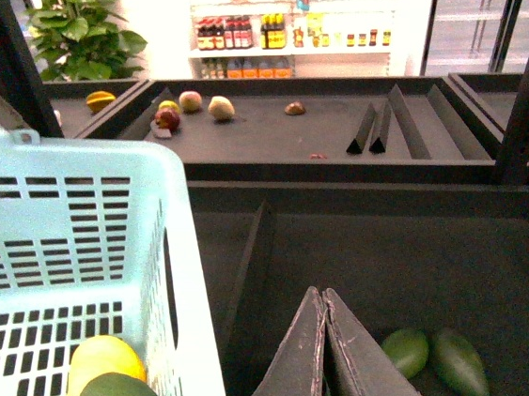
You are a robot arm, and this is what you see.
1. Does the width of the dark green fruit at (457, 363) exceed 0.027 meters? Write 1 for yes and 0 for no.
1
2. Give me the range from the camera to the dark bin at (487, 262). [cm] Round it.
70 centimeters.
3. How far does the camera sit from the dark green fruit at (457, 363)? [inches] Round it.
19 inches.
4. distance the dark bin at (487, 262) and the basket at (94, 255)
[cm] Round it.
65 centimeters.
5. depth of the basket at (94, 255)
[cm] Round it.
40 centimeters.
